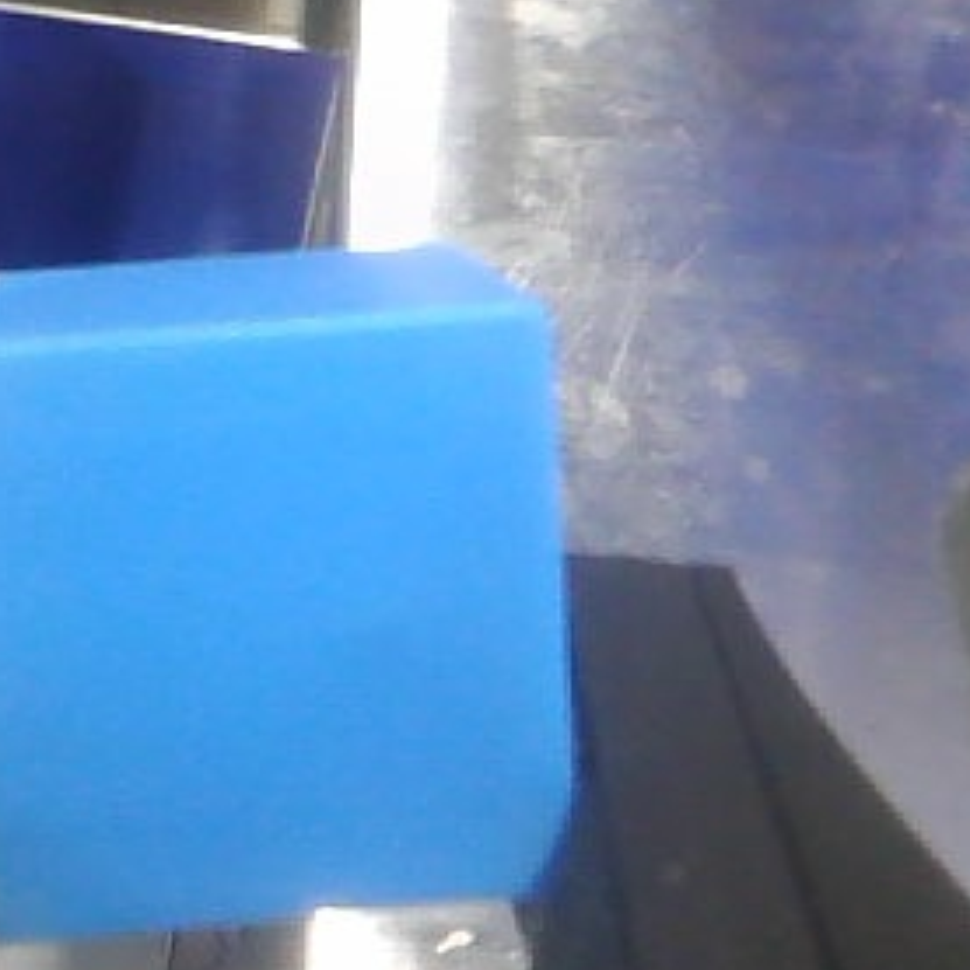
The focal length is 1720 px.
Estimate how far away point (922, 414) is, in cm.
39.0
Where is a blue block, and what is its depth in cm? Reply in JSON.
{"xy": [246, 513], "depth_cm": 9.4}
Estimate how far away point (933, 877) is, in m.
0.09
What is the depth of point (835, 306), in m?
0.41
